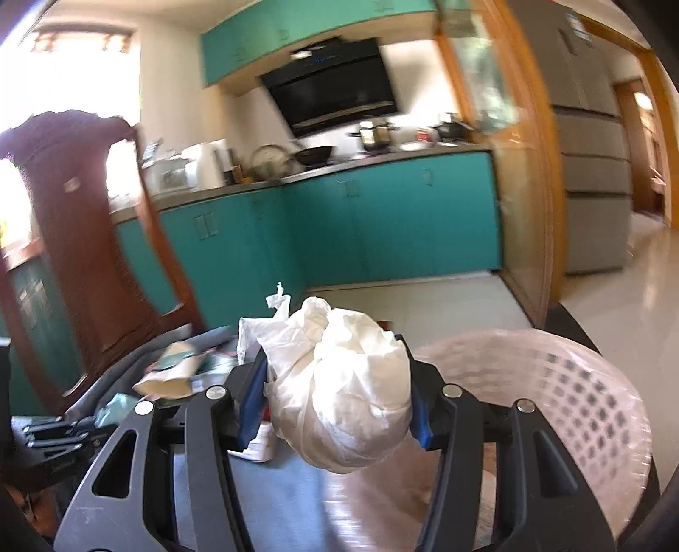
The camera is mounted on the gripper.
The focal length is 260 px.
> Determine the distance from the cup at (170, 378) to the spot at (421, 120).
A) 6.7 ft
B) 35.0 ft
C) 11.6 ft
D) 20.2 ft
A) 6.7 ft
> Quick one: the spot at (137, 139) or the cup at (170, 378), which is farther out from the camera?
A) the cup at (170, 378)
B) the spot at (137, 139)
B) the spot at (137, 139)
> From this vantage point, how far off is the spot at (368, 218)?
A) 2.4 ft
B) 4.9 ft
B) 4.9 ft
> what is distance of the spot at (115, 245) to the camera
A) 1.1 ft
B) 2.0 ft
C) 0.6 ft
A) 1.1 ft
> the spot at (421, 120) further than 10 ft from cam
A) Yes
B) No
B) No
